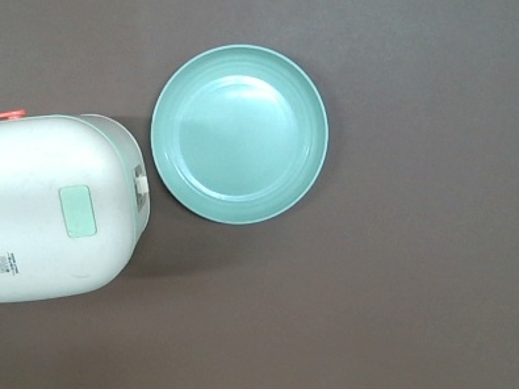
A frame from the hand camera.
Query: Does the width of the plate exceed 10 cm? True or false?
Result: True
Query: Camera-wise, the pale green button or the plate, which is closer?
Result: The pale green button
